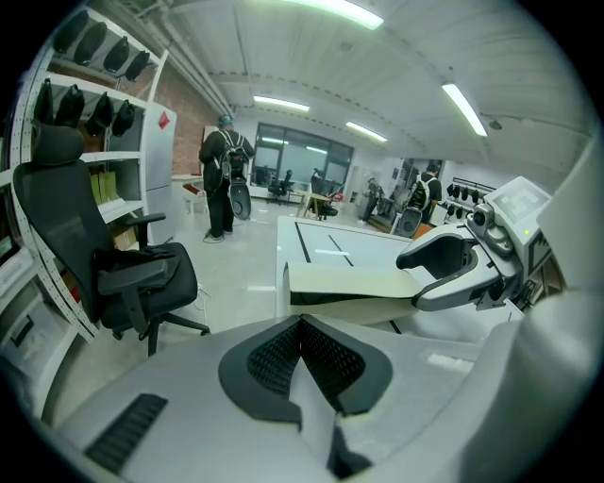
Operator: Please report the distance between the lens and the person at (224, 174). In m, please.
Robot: 1.37
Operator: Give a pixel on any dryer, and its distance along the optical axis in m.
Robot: not in frame
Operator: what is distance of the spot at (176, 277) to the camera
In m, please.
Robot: 0.52
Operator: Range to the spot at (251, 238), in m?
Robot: 2.02
